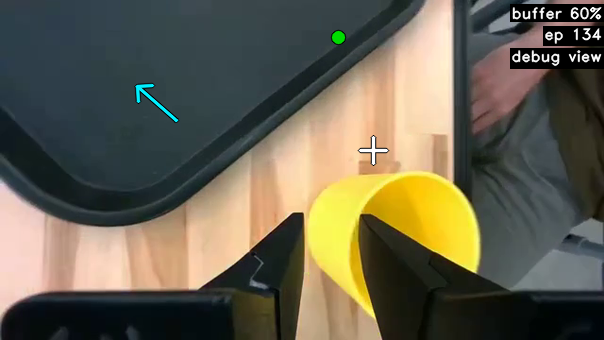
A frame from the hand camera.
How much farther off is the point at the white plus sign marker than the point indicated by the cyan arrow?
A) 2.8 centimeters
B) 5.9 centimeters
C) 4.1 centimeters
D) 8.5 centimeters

B)

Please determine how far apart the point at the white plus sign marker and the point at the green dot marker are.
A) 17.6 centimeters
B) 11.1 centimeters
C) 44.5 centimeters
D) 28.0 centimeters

B)

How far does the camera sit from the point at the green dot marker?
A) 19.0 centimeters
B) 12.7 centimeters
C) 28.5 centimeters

C)

